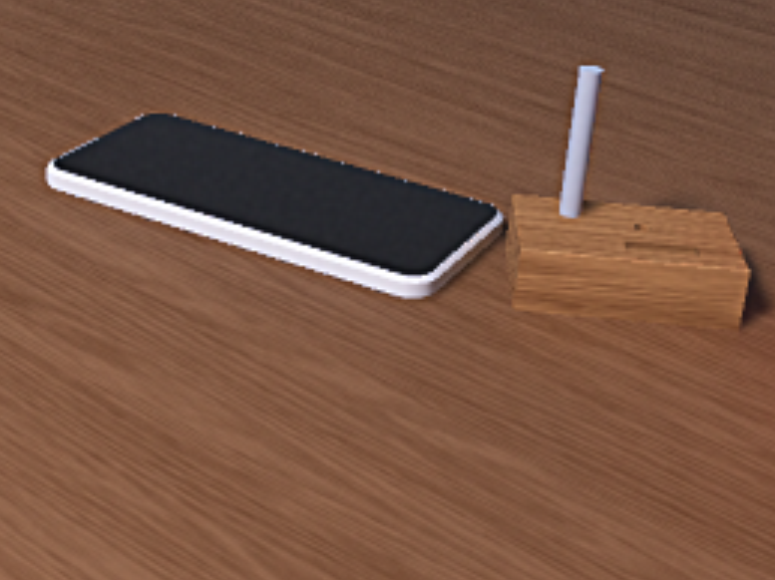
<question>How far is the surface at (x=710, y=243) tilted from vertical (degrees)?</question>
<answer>89</answer>
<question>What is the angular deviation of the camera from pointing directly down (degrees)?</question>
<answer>63</answer>
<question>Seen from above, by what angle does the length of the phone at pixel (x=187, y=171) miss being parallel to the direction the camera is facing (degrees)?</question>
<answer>66</answer>
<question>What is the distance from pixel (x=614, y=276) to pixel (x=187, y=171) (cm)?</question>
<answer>15.9</answer>
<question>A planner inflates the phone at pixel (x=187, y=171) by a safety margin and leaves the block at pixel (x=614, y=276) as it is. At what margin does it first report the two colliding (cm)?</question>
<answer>0.5</answer>
